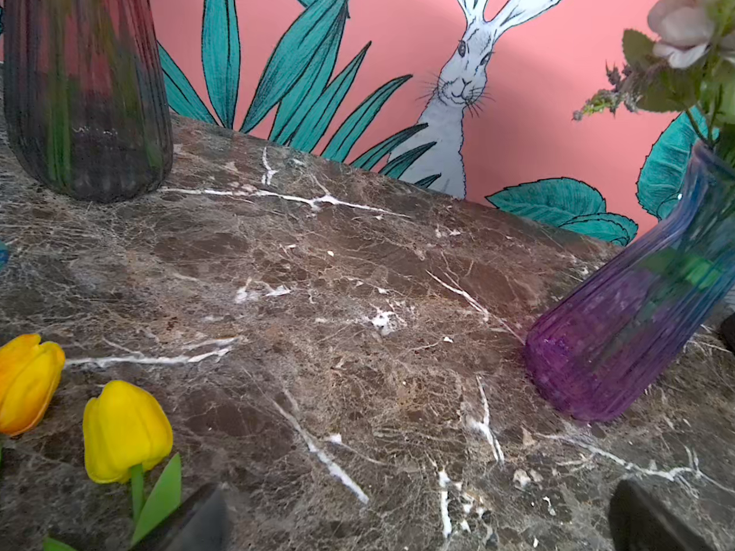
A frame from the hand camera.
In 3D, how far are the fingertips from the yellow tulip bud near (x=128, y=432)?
6.5 in

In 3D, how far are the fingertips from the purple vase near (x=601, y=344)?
10.6 in

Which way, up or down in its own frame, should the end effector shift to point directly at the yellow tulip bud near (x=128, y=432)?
down

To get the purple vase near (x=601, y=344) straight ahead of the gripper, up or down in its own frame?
down

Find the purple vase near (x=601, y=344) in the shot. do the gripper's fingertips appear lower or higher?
lower

